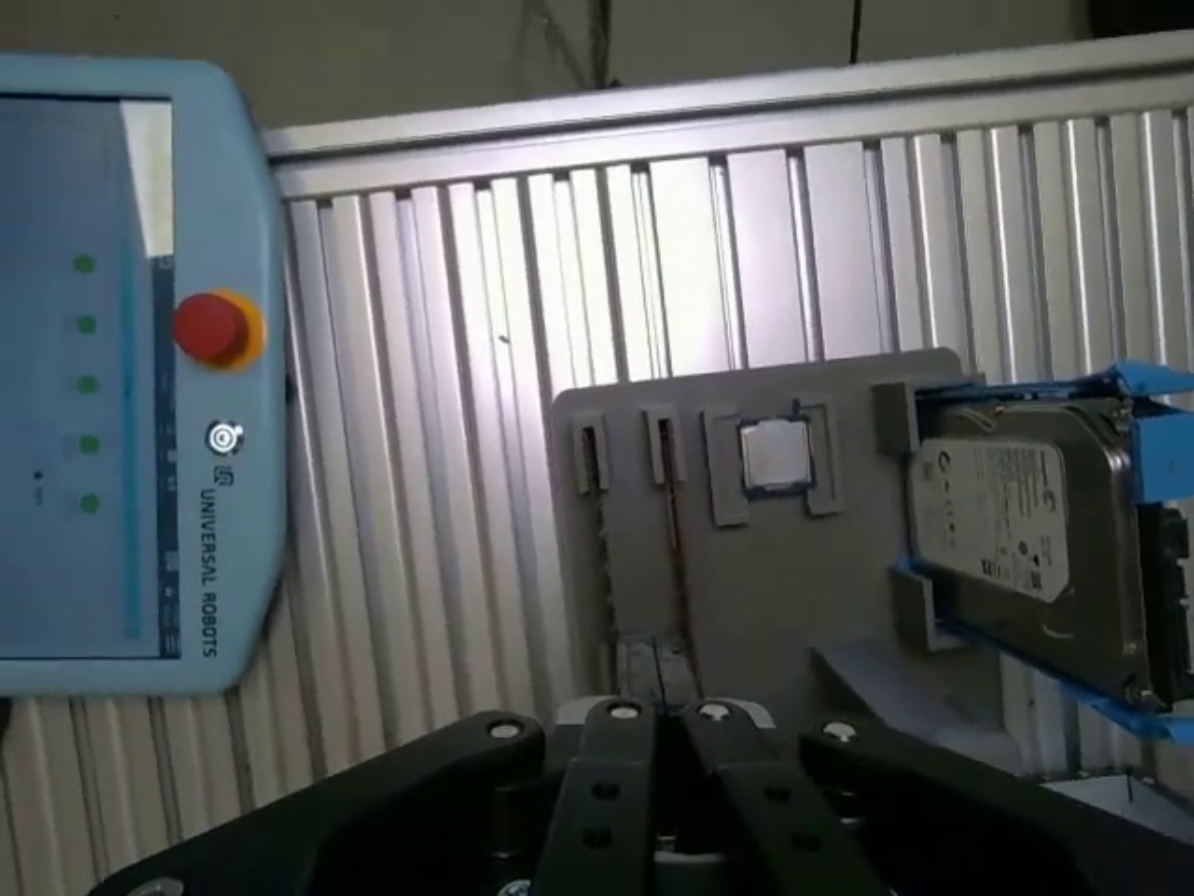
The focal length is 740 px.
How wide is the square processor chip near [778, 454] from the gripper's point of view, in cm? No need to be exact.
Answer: Roughly 3 cm
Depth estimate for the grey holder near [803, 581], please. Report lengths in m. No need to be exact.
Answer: Roughly 0.37 m
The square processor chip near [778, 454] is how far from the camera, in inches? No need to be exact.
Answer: Roughly 14 in
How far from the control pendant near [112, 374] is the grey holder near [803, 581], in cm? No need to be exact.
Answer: Roughly 35 cm
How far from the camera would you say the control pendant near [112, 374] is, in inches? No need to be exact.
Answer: Roughly 13 in
